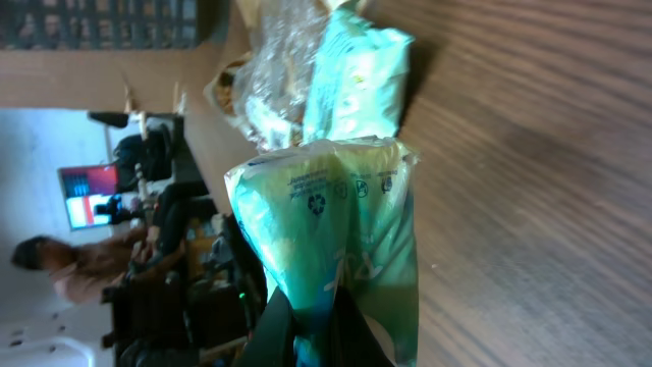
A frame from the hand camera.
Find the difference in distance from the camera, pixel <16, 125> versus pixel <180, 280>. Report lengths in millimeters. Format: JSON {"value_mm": 2711}
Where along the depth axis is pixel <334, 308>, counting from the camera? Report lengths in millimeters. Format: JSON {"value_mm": 81}
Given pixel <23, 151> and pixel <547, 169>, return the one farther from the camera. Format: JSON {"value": "pixel <23, 151>"}
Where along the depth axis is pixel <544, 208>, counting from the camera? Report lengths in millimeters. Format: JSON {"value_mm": 132}
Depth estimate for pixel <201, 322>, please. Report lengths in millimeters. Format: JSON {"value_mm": 356}
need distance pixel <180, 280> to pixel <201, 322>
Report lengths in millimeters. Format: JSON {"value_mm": 59}
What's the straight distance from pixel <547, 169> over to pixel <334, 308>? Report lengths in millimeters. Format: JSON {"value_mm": 105}
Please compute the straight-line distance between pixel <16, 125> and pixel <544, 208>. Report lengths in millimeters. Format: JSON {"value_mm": 4245}
